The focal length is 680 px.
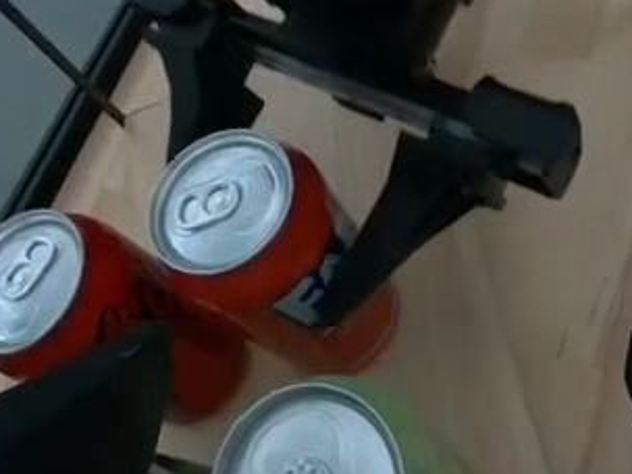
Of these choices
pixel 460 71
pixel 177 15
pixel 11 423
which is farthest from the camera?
pixel 460 71

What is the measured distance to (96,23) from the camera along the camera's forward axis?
76.84 inches

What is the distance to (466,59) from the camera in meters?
0.422

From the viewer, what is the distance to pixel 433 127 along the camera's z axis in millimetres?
218

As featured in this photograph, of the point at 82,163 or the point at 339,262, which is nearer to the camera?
the point at 339,262

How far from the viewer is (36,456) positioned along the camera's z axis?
2.68 inches

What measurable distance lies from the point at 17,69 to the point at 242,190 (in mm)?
2004

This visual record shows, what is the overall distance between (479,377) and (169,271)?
0.491ft

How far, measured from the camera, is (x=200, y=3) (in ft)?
0.835

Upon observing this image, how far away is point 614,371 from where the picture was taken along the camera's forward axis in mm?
313

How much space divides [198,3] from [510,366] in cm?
20.1

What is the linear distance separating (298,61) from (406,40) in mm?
46

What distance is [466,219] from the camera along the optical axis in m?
0.336

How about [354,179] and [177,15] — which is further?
[354,179]

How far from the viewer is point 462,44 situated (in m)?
0.427

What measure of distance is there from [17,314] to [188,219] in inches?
2.78

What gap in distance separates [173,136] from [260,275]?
3.35 inches

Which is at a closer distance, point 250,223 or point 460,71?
point 250,223

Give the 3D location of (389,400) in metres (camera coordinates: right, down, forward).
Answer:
(0.021, 0.046, 0.187)

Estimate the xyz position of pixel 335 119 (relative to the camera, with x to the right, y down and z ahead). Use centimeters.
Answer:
(1.2, -6.7, 38.4)

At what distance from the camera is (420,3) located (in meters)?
0.220

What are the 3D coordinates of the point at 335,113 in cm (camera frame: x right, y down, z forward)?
(1.2, -7.1, 38.5)

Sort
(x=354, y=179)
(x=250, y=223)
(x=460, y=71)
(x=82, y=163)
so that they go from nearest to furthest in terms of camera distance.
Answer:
1. (x=250, y=223)
2. (x=354, y=179)
3. (x=460, y=71)
4. (x=82, y=163)
